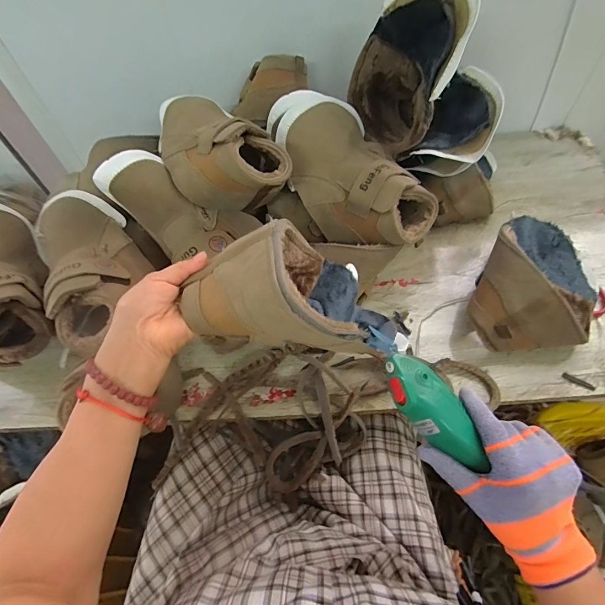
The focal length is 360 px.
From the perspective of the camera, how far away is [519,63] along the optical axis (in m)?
0.728

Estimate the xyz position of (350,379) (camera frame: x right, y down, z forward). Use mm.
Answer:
(71, 114, 533)

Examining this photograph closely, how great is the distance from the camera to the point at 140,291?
32.5 cm

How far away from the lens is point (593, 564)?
0.970 ft

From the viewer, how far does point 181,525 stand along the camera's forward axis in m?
0.463

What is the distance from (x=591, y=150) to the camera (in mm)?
786

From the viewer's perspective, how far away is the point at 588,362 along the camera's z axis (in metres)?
0.525

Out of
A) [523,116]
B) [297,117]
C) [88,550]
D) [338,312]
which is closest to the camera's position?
[88,550]

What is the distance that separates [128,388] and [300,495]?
365mm

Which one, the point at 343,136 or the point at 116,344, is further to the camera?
the point at 343,136

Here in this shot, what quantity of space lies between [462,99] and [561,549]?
0.595 metres

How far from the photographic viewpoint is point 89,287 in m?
0.458

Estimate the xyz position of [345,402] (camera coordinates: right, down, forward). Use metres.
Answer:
(0.060, 0.139, 0.505)

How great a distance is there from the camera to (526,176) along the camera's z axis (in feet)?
2.488

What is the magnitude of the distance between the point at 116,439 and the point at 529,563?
36.5 centimetres

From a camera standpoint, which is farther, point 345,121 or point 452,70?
point 345,121

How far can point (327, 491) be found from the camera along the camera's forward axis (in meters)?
0.504

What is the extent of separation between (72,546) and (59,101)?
0.884 m

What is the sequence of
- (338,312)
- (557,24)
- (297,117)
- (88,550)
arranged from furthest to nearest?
(557,24) > (297,117) > (338,312) > (88,550)

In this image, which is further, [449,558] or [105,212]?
[105,212]

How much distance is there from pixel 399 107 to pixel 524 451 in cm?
63.2

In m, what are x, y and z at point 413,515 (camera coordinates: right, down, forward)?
(0.143, 0.275, 0.467)

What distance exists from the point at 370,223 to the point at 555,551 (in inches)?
15.75
